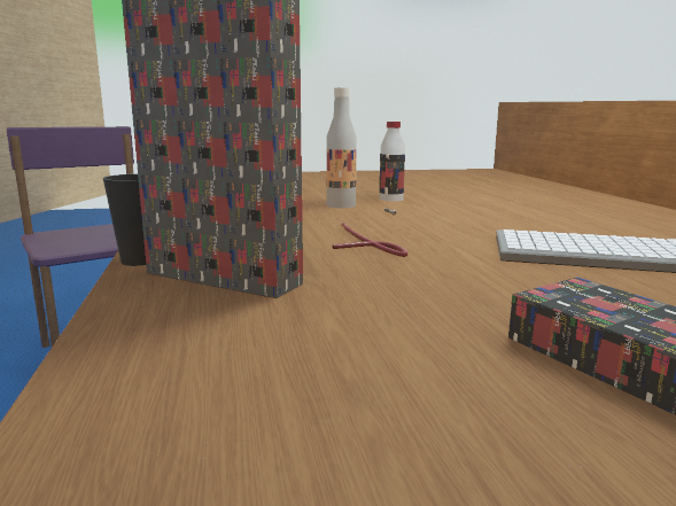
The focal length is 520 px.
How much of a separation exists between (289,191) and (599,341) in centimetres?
32.2

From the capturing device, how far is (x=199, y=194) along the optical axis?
567mm

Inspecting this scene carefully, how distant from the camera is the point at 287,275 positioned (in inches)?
22.23

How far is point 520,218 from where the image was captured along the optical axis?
0.959 metres

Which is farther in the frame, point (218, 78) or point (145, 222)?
point (145, 222)

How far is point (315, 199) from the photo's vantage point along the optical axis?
1146 millimetres

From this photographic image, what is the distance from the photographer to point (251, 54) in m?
0.496

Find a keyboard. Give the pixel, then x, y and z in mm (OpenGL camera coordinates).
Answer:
[621,253], at (368, 0, -668)

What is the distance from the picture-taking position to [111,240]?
192.7cm

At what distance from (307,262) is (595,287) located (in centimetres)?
34.9

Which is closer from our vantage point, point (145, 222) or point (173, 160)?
point (173, 160)

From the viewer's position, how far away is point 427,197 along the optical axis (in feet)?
3.847

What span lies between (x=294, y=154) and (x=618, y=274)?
1.381 ft

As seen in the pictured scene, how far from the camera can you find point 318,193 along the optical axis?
4.009 ft

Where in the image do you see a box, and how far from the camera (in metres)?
(218, 131), 0.535 metres

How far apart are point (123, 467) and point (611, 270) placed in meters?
0.593

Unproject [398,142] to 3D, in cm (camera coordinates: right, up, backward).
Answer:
(12.8, 23.3, -109.8)

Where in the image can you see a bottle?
[391, 164]

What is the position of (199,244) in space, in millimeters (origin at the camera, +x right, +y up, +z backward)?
(-153, 9, -584)

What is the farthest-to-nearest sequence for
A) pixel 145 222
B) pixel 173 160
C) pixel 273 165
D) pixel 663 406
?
pixel 145 222 → pixel 173 160 → pixel 273 165 → pixel 663 406
